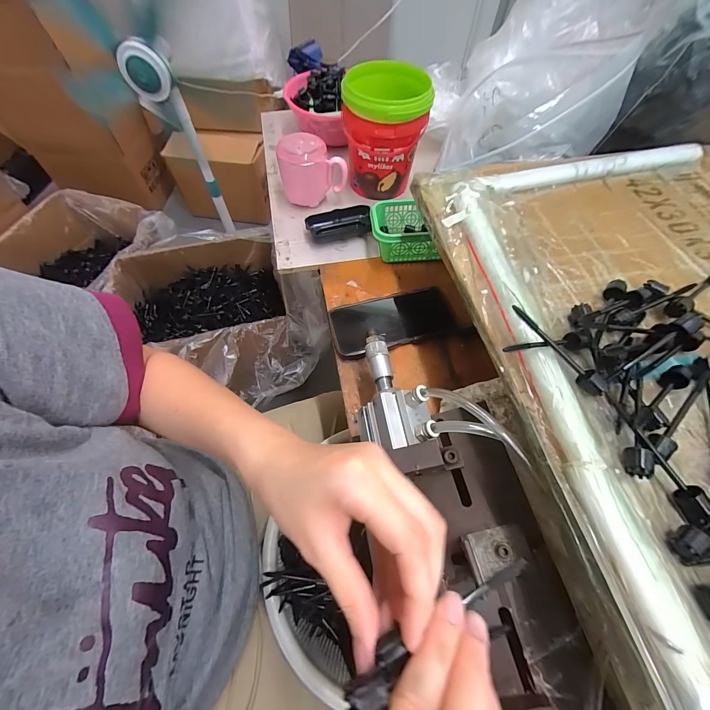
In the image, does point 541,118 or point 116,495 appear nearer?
point 116,495

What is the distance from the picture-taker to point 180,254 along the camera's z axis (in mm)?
868

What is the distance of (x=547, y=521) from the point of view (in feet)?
0.89

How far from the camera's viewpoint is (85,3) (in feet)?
2.15

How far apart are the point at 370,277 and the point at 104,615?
0.43 meters

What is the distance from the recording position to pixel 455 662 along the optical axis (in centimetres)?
13.0

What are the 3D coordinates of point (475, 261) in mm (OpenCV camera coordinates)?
(115, -90, 296)

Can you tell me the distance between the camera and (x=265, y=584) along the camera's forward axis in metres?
0.42

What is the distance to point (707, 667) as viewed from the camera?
0.496 feet

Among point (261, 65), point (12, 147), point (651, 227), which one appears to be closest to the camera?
point (651, 227)

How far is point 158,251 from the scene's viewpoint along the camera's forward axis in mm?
848

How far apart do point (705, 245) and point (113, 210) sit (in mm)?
1355

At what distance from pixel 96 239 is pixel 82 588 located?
1318 mm

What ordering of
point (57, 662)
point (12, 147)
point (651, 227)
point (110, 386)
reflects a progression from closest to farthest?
point (57, 662) < point (110, 386) < point (651, 227) < point (12, 147)

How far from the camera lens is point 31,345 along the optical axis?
0.19m

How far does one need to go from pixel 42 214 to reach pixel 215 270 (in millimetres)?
668

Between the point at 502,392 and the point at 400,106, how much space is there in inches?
16.17

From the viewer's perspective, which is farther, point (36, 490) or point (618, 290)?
point (618, 290)

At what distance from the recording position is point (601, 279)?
0.963 feet

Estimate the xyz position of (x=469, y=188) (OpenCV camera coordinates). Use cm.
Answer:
(12.4, -18.1, 33.6)

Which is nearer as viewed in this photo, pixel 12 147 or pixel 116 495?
pixel 116 495

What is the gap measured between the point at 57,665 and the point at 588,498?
29.6cm

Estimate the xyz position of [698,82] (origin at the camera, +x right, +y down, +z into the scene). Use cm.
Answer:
(39.2, -31.1, 35.2)
